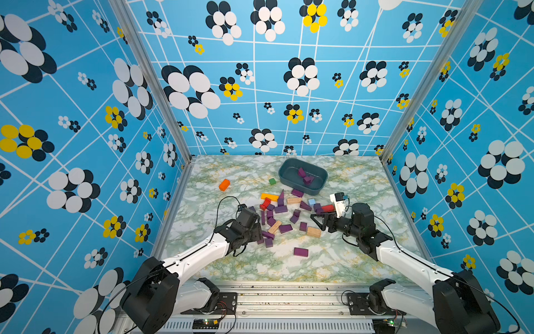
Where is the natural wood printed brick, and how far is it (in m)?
(291, 200), 1.025 m
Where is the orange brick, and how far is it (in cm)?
(224, 185), 108.5 cm
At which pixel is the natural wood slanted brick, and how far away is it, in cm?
(272, 230), 92.6 cm
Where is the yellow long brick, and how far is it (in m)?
(274, 198), 1.031 m
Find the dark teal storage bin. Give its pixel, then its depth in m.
(306, 178), 1.084 m
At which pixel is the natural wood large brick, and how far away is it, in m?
(311, 231), 0.905 m
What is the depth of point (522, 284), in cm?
57.1
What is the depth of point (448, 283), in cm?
44.3
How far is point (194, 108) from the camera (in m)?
1.021
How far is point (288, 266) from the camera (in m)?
0.840
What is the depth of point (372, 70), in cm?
87.8
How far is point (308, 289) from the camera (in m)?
0.810
